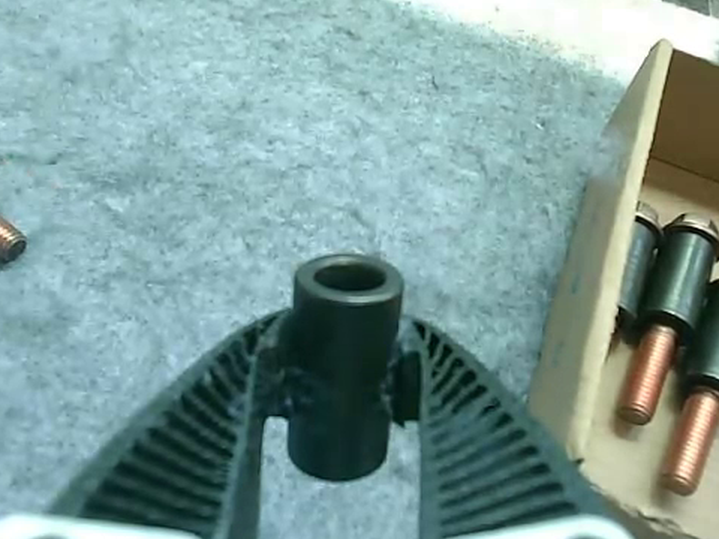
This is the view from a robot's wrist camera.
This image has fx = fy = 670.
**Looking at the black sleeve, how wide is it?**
1.8 cm

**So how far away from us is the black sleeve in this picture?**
10.9 cm

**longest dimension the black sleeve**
3.9 cm

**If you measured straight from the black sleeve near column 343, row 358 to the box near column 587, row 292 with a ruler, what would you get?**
8.8 cm

